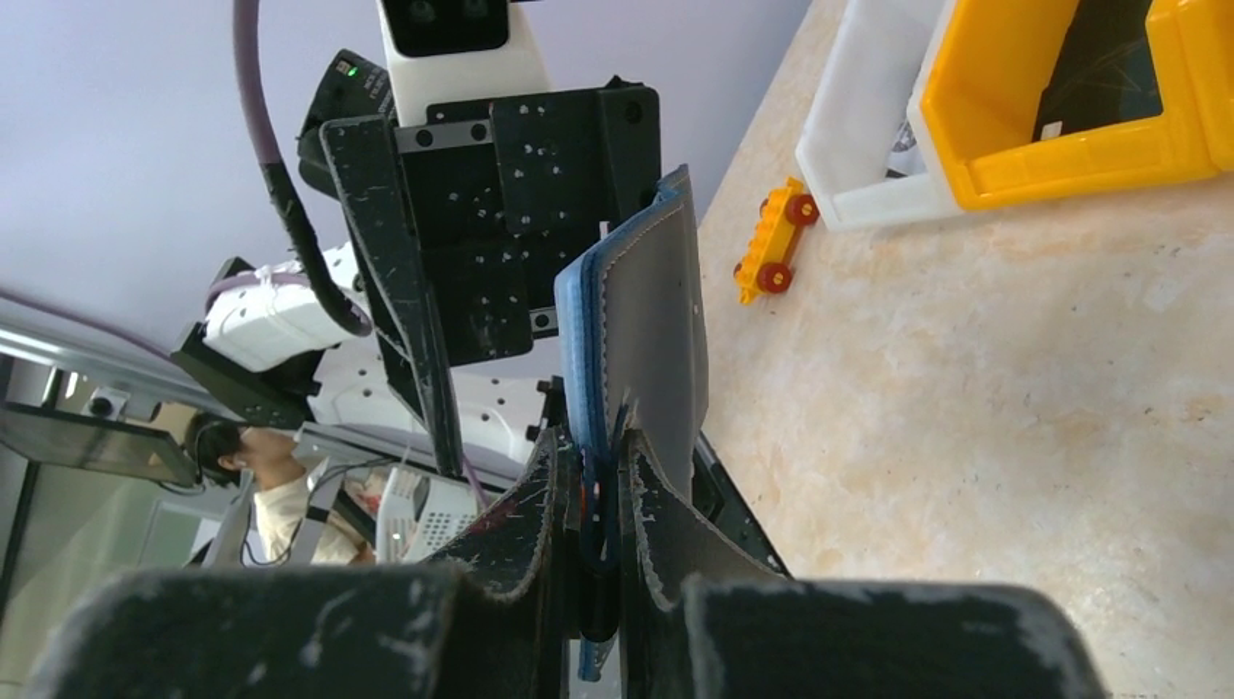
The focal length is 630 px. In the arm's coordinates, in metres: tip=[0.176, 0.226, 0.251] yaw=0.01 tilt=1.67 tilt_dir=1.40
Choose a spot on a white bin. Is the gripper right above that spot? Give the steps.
White bin: pixel (876, 73)
Where the gripper would land: (1194, 668)
Error right in the image ≈ 0.084 m (measured parallel to the ground, though from here the point appears left of the landing spot)
Error up in the image ≈ 0.379 m
Image right, in the arm's axes = (cos(yaw), sin(yaw)) = (cos(0.01), sin(0.01)) = (1.000, 0.010)
Image up, in the arm's axes = (-sin(yaw), cos(yaw)) = (-0.010, 1.000)
Move = error right × image right + error up × image up = 0.084 × (1.000, 0.010) + 0.379 × (-0.010, 1.000) = (0.080, 0.380) m
Goal = tip + move = (0.176, 0.226) + (0.080, 0.380) = (0.256, 0.606) m
Length of the move = √(0.080² + 0.380²) = 0.388 m
Lined up (within 0.02 m)? 0.388 ≥ 0.02, so no
